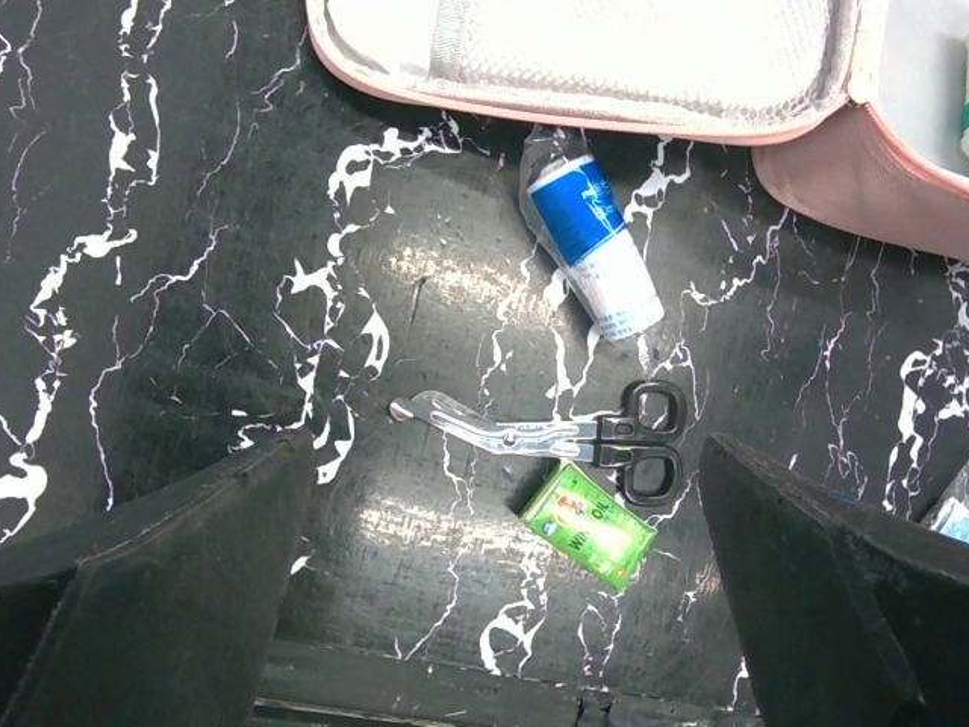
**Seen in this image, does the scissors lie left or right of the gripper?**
right

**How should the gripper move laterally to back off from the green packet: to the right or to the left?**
left

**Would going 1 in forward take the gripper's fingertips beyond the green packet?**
No

